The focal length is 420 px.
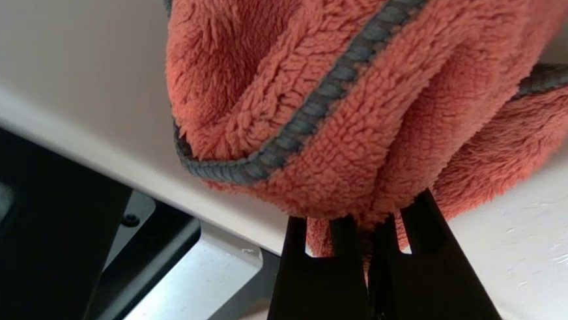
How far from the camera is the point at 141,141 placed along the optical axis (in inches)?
7.03

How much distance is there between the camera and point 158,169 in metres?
0.184

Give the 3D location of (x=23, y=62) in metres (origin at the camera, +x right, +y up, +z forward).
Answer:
(-0.096, 0.037, 0.162)

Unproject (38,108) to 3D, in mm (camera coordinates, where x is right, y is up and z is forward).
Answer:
(-93, 20, 167)

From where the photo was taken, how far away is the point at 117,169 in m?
0.183

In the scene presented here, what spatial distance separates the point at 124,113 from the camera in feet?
0.570

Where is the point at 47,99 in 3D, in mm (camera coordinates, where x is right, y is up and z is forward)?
(-89, 23, 166)

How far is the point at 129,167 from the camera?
0.597ft

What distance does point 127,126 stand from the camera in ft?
0.575

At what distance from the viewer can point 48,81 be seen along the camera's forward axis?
0.166 m

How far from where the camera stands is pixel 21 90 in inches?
6.41

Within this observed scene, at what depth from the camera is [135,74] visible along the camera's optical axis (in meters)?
0.170
